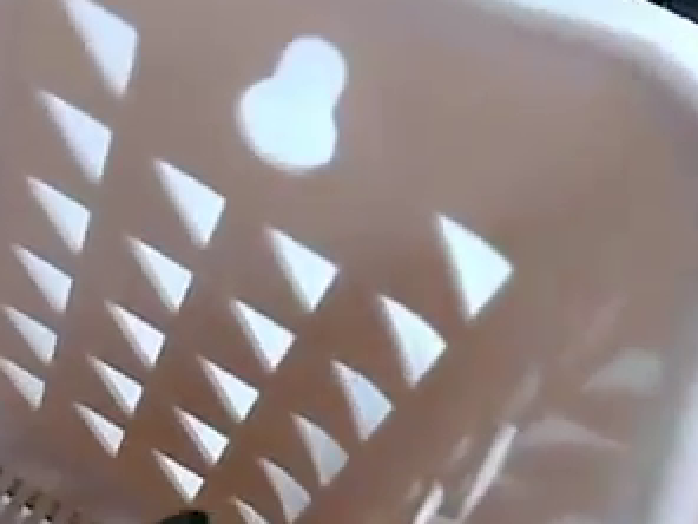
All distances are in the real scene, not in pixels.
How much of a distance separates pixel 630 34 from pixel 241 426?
9.66 inches

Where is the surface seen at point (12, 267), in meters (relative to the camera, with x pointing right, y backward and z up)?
(-0.058, -0.182, -0.001)

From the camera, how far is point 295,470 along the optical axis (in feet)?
0.575

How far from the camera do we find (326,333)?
0.526 feet

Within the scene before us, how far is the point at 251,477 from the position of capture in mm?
183

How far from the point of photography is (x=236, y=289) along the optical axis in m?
0.165

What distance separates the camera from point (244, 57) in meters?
0.142

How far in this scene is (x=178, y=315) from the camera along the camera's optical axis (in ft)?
0.570

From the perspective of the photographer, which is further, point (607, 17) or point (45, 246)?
point (607, 17)

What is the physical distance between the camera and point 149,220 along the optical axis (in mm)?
165

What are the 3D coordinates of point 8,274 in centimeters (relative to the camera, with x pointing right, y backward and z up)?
(-5.9, -18.3, -0.2)

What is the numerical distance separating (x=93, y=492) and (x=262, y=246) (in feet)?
0.232

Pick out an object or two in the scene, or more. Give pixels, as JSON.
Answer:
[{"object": "beige perforated plastic basket", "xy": [694, 215]}]

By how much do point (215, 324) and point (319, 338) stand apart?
0.020 metres

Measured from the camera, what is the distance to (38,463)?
0.198 meters

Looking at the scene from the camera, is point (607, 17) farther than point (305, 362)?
Yes
